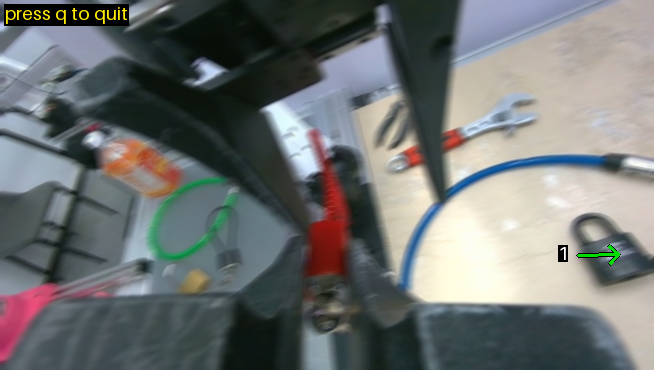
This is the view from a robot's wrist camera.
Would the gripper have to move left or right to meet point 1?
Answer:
right
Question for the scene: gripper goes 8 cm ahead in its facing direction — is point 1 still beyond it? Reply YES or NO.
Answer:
YES
